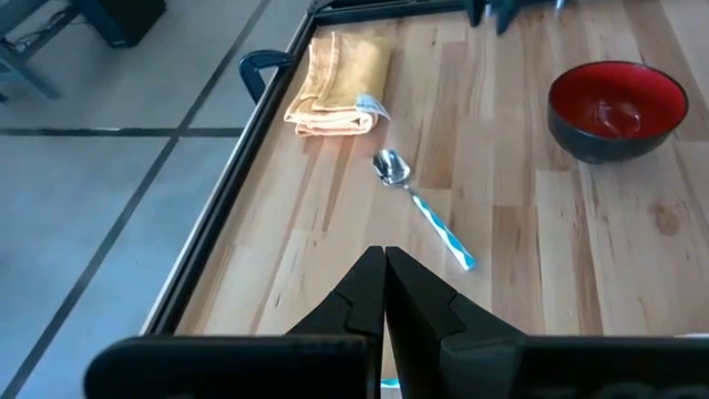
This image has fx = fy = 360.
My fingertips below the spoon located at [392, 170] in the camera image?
Yes.

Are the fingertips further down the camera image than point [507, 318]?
No.

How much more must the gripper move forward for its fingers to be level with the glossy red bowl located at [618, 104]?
11.7 in along the approach axis.

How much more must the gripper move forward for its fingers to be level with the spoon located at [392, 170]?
12.8 in along the approach axis.

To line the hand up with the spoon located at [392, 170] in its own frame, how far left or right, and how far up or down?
The gripper should go 1.2 in to the right and 2.2 in down.

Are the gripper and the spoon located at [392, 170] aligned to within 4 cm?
No

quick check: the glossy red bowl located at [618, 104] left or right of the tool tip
Right for the glossy red bowl located at [618, 104].

